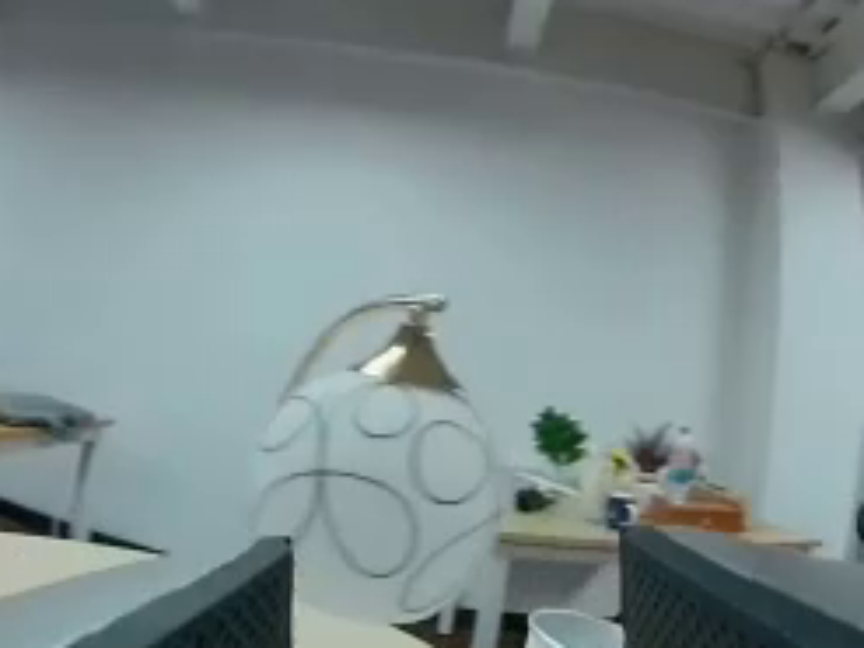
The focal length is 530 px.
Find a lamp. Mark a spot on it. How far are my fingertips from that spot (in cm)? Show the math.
Where the fingertips would meet: at (500, 510), depth: about 11.0 cm
Lamp: at (379, 481), depth: about 21.7 cm
Ahead = object depth - fingertip depth = 21.7 - 11.0 = 10.7 cm
Right of the fingertips: about -4.5 cm
Down from the fingertips: about 3.9 cm
Total distance = sqrt(ahead^2 + right^2 + down^2) = sqrt(10.7^2 + (-4.5)^2 + 3.9^2) = 12.2 cm
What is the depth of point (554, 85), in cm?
261.6
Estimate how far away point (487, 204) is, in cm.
247.4
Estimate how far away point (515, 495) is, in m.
1.502
